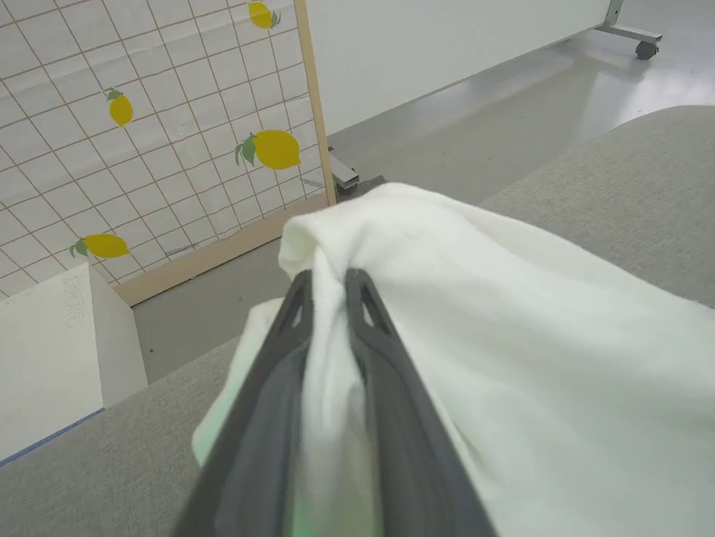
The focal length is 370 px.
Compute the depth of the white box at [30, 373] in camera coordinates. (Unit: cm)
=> 45.3
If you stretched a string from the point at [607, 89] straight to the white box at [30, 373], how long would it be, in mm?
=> 1468
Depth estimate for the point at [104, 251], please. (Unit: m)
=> 0.590
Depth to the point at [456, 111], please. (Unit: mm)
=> 1092
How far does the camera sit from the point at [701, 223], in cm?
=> 25.7
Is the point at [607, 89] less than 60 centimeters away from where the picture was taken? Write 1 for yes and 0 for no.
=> 0
